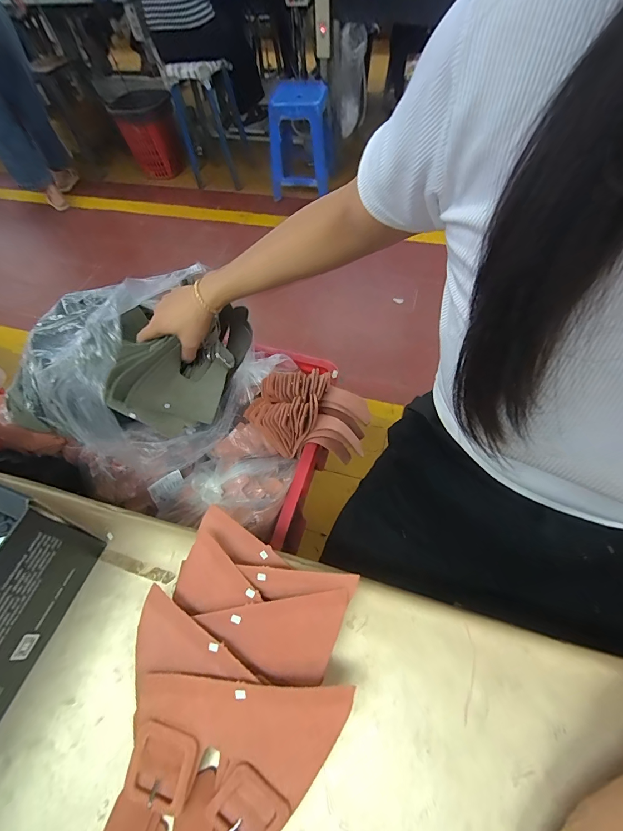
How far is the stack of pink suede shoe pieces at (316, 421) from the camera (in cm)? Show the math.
Opposite edges: (243, 414), (370, 414)
Physical span: about 22.2 cm
Span in the image = 370 - 243 = 127 px
Focal length: about 360 px
Depth = focal length * physical span / span in the image = 360 * 22.2 / 127 = 62.9 cm
